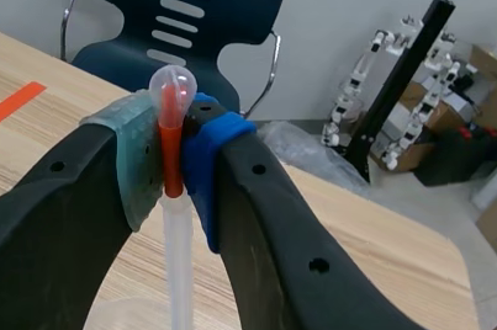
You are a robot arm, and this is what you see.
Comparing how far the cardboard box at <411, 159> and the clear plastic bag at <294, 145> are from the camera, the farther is the cardboard box.
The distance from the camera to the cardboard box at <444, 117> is 198.2 centimeters.
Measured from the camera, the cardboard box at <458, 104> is 205.5 centimeters away.
